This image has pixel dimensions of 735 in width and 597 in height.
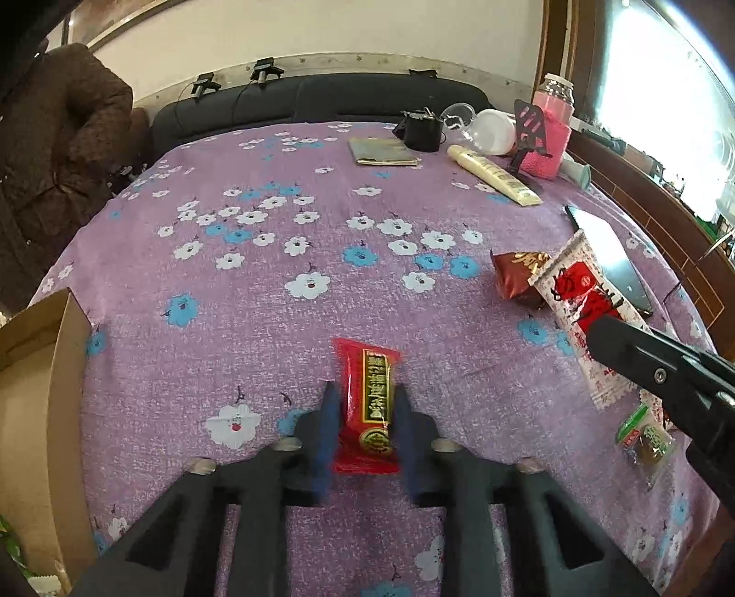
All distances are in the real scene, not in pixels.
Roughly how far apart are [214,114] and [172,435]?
1463 millimetres

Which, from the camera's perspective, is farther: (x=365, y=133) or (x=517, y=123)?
(x=365, y=133)

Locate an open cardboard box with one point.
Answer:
(36, 413)

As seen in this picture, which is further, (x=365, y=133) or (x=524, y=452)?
(x=365, y=133)

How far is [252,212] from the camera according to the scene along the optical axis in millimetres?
228

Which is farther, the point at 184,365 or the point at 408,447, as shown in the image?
the point at 184,365

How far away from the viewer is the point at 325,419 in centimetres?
9.3

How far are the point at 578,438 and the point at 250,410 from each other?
6.84 inches

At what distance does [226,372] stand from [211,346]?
0.067 feet

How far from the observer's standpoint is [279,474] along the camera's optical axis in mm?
65

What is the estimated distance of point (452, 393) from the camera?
0.431 feet

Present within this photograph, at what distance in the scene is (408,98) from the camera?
3.419 feet

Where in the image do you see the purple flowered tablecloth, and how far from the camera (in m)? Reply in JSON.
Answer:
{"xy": [275, 275], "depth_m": 0.178}

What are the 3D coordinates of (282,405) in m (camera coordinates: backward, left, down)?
(-0.124, 0.038, 0.041)

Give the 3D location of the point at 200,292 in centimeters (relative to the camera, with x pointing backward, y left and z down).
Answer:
(-16.7, 10.9, -1.7)

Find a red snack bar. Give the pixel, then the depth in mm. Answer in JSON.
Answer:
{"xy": [367, 404], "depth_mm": 110}

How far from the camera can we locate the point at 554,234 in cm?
23.5

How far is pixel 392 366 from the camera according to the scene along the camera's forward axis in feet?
0.409

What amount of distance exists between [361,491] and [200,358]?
0.354 ft

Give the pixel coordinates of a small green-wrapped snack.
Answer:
[643,436]

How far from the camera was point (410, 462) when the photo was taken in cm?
7.6
